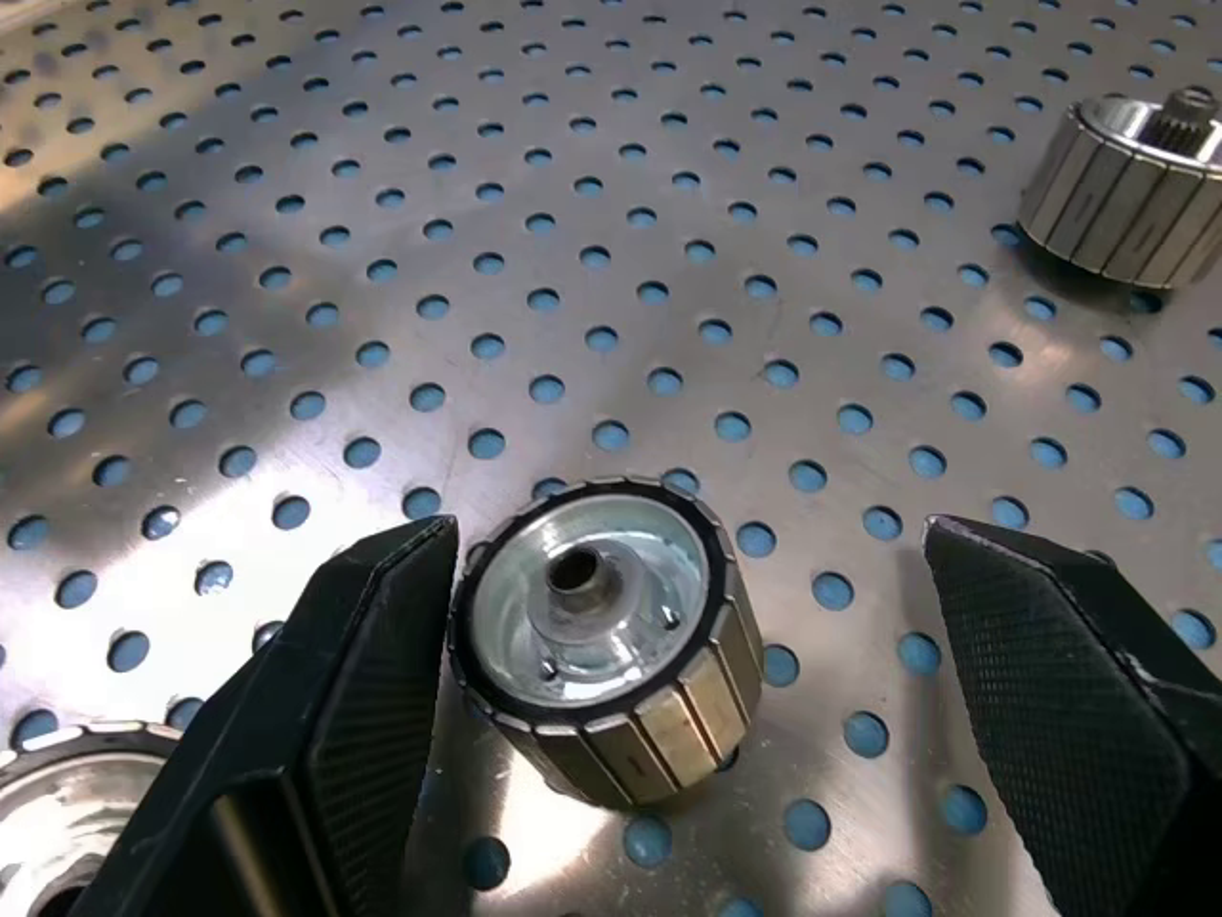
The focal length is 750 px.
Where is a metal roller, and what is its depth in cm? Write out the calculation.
Location: (1121, 199)
Edge pixels: (1120, 96), (1120, 279)
Size in pixels = 279 - 96 = 183 px
Real size ≈ 3.4 cm
Distance = focal length × real size / size in pixels = 750 × 3.4 / 183 = 13.9 cm
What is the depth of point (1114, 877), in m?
0.064
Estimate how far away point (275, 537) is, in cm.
12.1
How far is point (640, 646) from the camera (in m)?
0.085
